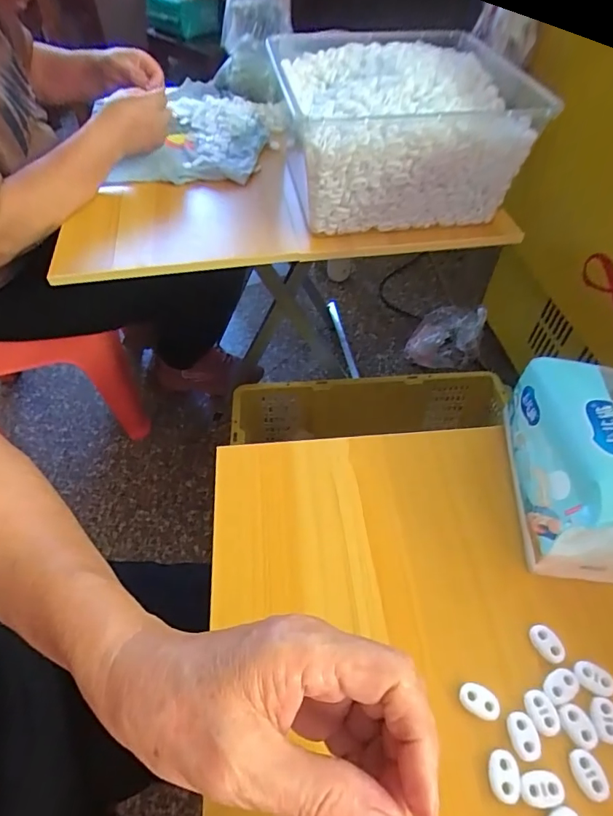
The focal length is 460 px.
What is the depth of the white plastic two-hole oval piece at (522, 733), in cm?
25.9
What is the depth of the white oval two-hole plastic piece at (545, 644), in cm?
28.8
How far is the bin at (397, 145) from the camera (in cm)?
63.0
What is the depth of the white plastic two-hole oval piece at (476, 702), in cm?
27.1
